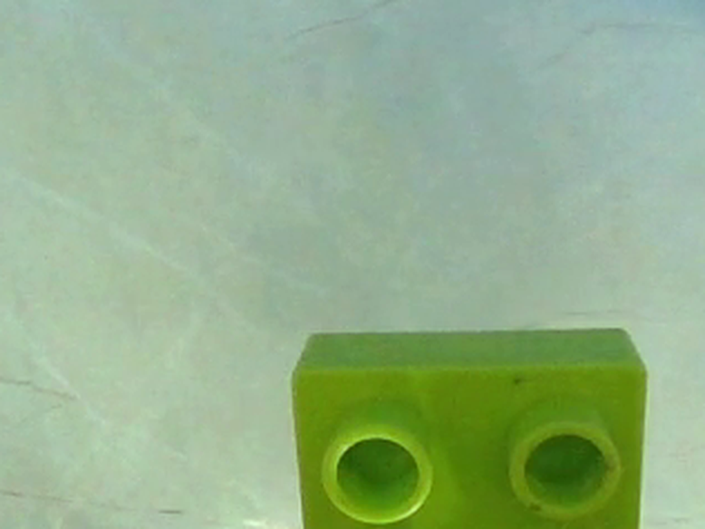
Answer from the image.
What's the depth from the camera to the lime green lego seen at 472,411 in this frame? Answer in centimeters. In this image, the depth of the lime green lego seen at 472,411 is roughly 7.7 centimeters.
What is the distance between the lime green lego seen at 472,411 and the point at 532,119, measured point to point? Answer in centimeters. The direct distance between the lime green lego seen at 472,411 and the point at 532,119 works out to 5.8 centimeters.
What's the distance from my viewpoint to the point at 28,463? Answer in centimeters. The distance from the camera to the point at 28,463 is 13.8 centimeters.
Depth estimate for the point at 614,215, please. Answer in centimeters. Measured from the camera, the point at 614,215 is 12.4 centimeters away.
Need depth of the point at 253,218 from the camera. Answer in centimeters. In this image, the depth of the point at 253,218 is roughly 12.8 centimeters.
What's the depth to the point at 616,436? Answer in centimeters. The range from the camera to the point at 616,436 is 7.6 centimeters.
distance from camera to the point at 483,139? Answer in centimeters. The scene depth at the point at 483,139 is 12.3 centimeters.
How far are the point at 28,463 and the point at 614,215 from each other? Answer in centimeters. Taking depth into account, the point at 28,463 and the point at 614,215 are 9.5 centimeters apart.
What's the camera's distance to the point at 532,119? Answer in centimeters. Along the camera's viewing axis, the point at 532,119 is 12.2 centimeters out.
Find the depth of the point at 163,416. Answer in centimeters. Along the camera's viewing axis, the point at 163,416 is 13.5 centimeters out.
